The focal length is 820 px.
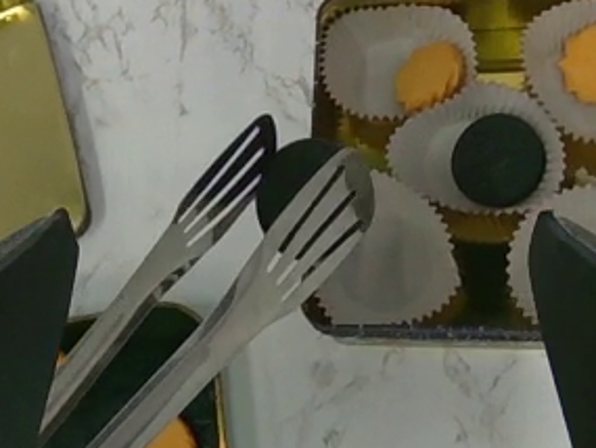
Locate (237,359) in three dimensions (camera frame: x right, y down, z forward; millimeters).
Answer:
(-31, 68, 431)

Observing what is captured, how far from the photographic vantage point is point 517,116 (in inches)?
15.62

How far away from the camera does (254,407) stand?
423mm

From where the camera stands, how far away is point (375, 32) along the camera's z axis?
43.4 centimetres

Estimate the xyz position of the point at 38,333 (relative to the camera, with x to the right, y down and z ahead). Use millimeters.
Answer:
(-41, 17, 134)

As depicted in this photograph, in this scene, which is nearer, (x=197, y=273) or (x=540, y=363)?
(x=540, y=363)

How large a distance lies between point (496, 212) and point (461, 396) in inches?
3.51

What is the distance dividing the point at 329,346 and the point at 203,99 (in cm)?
16.1

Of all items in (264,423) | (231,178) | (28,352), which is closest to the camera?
(28,352)

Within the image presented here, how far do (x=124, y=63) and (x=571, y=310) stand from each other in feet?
1.35

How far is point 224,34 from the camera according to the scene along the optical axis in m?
0.48

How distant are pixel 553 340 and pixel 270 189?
0.580 ft

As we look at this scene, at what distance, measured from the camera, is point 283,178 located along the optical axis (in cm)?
30.5

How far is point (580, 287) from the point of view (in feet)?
0.41

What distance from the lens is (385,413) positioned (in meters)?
0.41

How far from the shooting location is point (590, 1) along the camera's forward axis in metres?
0.39

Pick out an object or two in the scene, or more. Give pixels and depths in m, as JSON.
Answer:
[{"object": "square tin", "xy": [459, 331], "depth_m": 0.357}]

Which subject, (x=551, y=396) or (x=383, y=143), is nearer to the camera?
(x=551, y=396)
